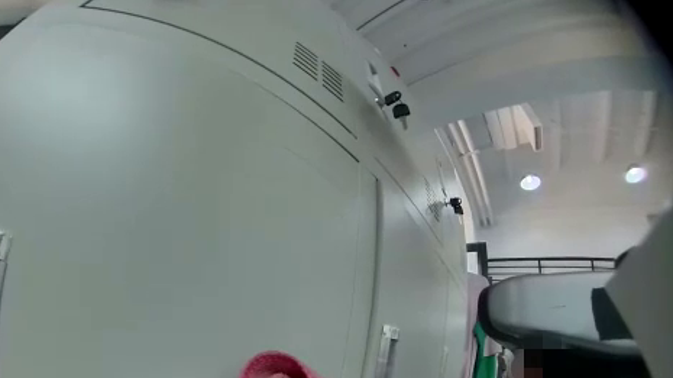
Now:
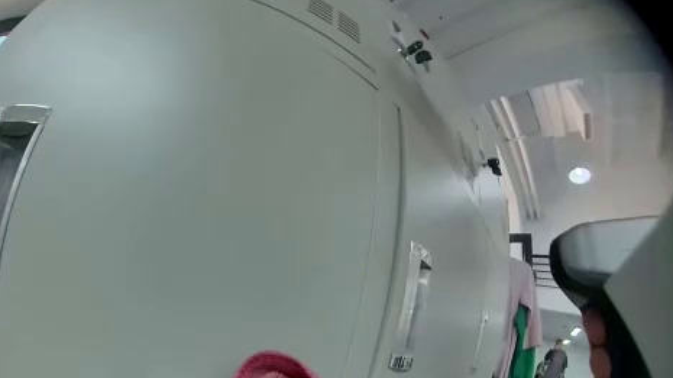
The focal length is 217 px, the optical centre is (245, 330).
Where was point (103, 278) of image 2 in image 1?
out of view
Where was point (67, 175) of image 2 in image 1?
[52, 335]
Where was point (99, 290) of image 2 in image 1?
out of view
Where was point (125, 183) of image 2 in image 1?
[120, 342]
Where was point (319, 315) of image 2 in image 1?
out of view
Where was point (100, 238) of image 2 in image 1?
out of view
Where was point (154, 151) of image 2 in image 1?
[145, 299]
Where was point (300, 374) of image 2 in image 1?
on the gripper
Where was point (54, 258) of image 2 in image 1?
out of view
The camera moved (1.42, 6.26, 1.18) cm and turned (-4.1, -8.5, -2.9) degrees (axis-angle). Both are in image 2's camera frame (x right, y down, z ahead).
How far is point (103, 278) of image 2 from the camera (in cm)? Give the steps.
In image 1: out of view, so can't triangulate
Depth ≈ 8.5 cm
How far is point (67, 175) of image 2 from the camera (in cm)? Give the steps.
In image 1: (52, 335)
Lens distortion: too large to triangulate
Depth ≈ 7.0 cm
